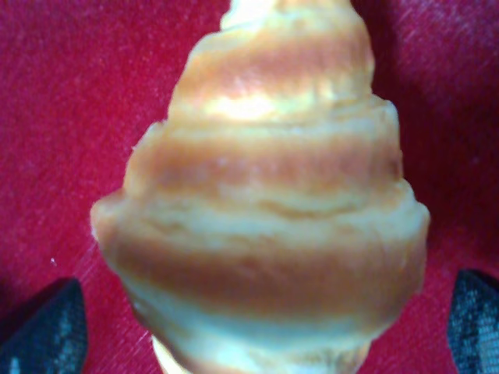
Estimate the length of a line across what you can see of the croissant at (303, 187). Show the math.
Actual span ≈ 7.0 cm
Endpoints: (122, 187), (410, 187)
Span in the image = 410 - 122 = 288 px
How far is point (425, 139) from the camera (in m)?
0.14
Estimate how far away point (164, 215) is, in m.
0.10
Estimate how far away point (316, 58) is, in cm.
10.0
